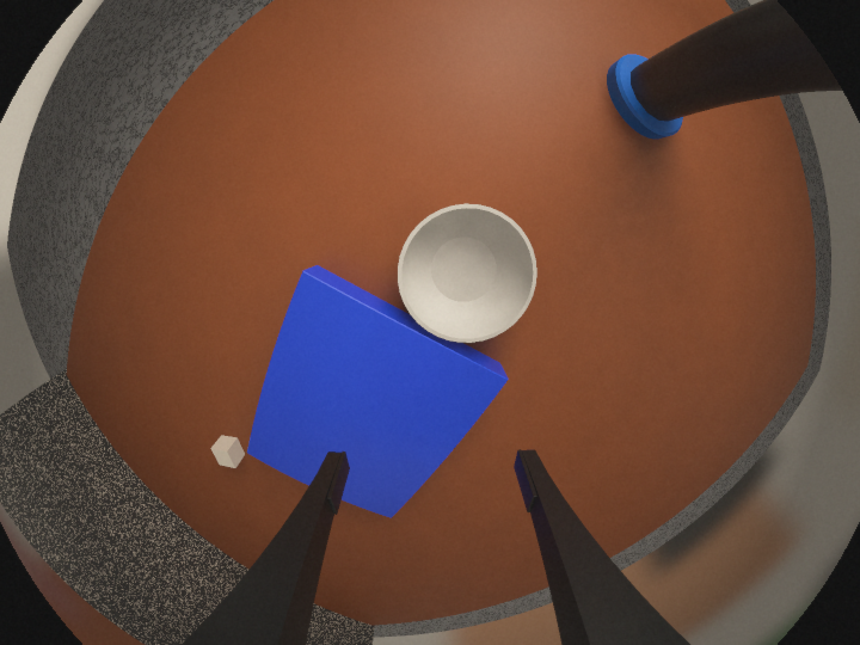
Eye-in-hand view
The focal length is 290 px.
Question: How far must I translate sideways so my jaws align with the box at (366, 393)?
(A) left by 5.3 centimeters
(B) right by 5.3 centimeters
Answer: A

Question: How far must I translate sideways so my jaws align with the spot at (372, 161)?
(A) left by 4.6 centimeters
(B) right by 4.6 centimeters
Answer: A

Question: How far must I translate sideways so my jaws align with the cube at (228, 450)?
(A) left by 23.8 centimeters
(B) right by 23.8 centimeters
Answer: A

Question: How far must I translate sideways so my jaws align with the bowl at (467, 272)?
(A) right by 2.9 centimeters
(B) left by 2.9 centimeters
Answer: A

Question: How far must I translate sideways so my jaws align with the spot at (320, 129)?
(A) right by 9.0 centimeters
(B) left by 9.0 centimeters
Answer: B

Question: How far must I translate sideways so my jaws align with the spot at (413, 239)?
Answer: Left by 1.2 centimeters.

